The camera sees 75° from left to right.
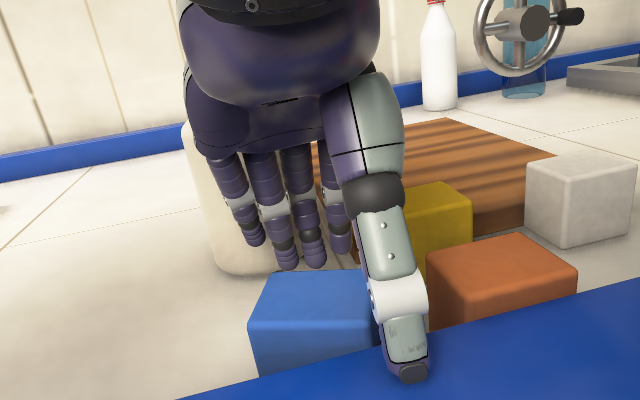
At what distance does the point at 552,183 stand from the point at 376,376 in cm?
18.7

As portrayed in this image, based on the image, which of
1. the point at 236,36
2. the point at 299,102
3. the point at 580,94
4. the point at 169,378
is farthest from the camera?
the point at 580,94

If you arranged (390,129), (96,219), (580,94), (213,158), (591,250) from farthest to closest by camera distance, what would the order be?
(580,94) → (96,219) → (591,250) → (213,158) → (390,129)

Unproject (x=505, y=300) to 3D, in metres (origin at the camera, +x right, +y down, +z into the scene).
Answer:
(0.073, 0.039, 0.165)

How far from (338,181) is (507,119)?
0.51 m

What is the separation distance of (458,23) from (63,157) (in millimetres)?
712

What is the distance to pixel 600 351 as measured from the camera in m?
0.14

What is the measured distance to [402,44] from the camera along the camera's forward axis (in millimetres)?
748

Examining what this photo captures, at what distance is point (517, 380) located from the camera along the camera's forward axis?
13.5 cm

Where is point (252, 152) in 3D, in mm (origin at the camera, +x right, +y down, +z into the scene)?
(-32, -22, 198)

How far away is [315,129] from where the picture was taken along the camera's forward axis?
0.633 ft

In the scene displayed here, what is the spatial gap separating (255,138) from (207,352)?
0.12 metres

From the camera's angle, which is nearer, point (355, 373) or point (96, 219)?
point (355, 373)

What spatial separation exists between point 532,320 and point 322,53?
4.90 inches

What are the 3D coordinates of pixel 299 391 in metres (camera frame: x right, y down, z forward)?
(-0.007, 0.065, 0.143)

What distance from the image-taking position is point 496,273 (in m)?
0.17

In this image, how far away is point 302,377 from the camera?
0.15 metres

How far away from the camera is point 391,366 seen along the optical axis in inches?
5.52

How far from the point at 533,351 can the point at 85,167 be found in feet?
2.35

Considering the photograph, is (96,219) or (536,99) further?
(536,99)

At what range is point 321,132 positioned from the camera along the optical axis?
0.20m

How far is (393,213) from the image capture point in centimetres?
14.0
